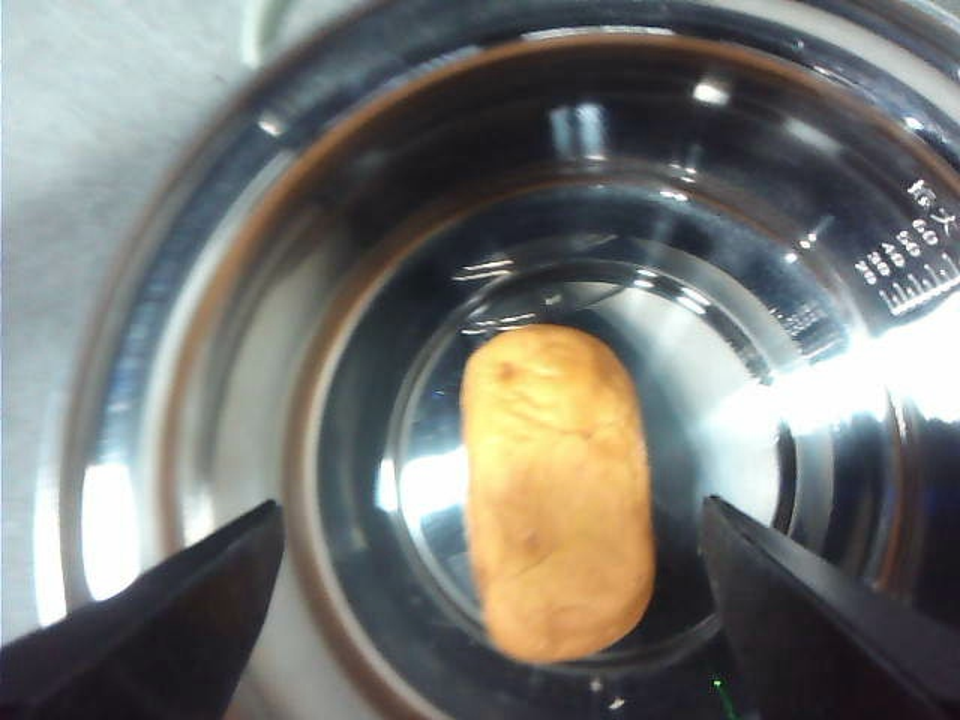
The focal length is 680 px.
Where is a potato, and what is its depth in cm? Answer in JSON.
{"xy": [558, 501], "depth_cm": 16.8}
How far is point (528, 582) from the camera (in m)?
0.17
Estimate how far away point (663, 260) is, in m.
0.22
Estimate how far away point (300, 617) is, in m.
0.19
